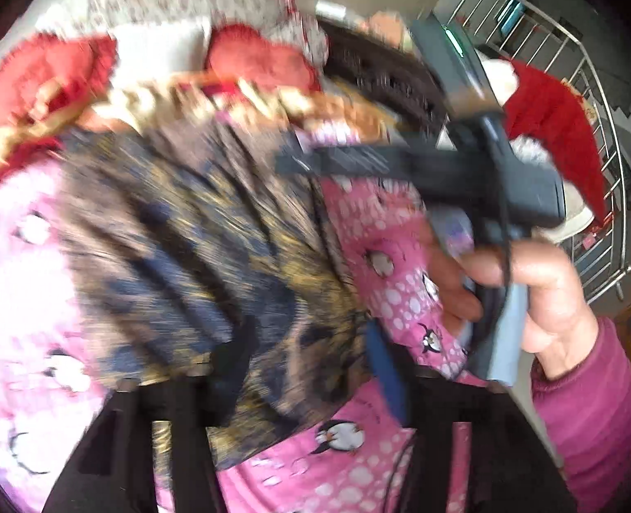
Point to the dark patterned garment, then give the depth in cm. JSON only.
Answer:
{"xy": [182, 256], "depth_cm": 16.4}

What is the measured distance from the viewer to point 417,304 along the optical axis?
34.4cm

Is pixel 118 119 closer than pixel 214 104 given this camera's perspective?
Yes

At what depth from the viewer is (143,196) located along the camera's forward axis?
0.535 feet

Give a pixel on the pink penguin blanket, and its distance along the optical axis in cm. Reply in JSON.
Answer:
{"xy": [355, 466], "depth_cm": 17.9}

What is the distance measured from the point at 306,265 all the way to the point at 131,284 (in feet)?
0.472

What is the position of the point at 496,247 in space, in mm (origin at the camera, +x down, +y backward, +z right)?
(-5, -101, 89)

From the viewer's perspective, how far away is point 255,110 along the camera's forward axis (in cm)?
35.6

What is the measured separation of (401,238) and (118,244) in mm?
370

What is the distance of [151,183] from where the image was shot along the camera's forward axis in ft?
0.558

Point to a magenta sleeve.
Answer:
[590, 405]

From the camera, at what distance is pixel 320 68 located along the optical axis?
2.811ft

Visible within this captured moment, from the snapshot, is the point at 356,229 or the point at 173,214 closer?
the point at 173,214

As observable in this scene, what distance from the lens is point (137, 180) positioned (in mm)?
165

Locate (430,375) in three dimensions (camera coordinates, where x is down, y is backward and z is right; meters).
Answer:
(0.039, -0.071, 0.038)

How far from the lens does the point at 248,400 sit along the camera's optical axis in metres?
0.148

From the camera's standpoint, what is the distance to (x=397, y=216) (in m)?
0.395

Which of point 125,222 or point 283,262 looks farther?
point 283,262

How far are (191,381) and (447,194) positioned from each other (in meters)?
0.133

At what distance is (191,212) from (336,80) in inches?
48.56
